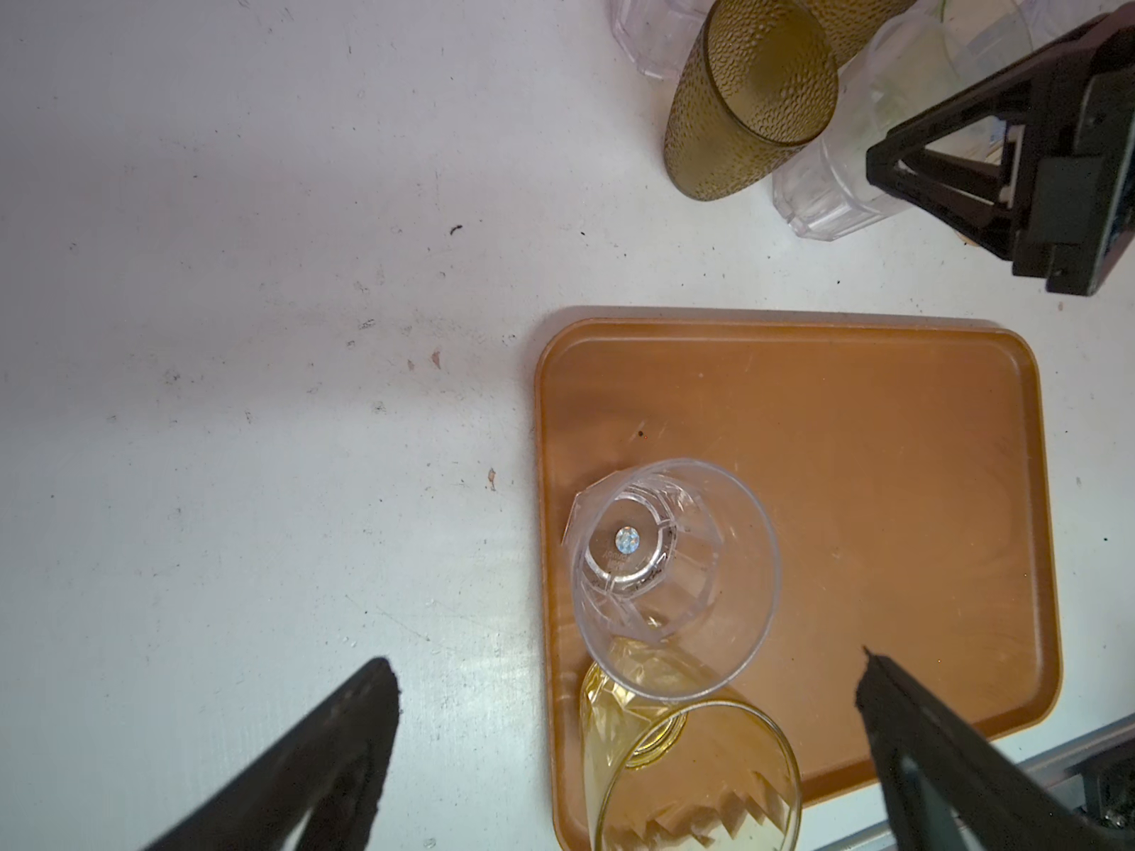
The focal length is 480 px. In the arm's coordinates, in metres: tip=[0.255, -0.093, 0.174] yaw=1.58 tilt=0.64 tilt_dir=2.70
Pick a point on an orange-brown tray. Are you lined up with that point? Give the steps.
Orange-brown tray: pixel (877, 430)
Going straight down, the gripper lands at: (524, 552)
Error right in the picture ≈ 0.234 m
Error up in the picture ≈ 0.066 m
Picture right, in the arm's axes = (cos(yaw), sin(yaw)) = (cos(1.58), sin(1.58)) = (-0.009, 1.000)
Picture up, in the arm's axes = (-sin(yaw), cos(yaw)) = (-1.000, -0.009)
Move = error right × picture right + error up × picture up = 0.234 × (-0.009, 1.000) + 0.066 × (-1.000, -0.009) = (-0.068, 0.233) m
Target = tip + move = (0.255, -0.093) + (-0.068, 0.233) = (0.187, 0.140) m
Length of the move = √((-0.068)² + 0.233²) = 0.243 m
Lined up (within 0.02 m)? 0.243 ≥ 0.02, so no
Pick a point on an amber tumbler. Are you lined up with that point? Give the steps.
Amber tumbler: pixel (754, 101)
Going straight down, the gripper lands at: (524, 552)
Error right in the picture ≈ 0.091 m
Error up in the picture ≈ 0.198 m
Picture right, in the arm's axes = (cos(yaw), sin(yaw)) = (cos(1.58), sin(1.58)) = (-0.009, 1.000)
Picture up, in the arm's axes = (-sin(yaw), cos(yaw)) = (-1.000, -0.009)
Move = error right × picture right + error up × picture up = 0.091 × (-0.009, 1.000) + 0.198 × (-1.000, -0.009) = (-0.199, 0.089) m
Target = tip + move = (0.255, -0.093) + (-0.199, 0.089) = (0.056, -0.004) m
Length of the move = √((-0.199)² + 0.089²) = 0.218 m
Lined up (within 0.02 m)? 0.218 ≥ 0.02, so no
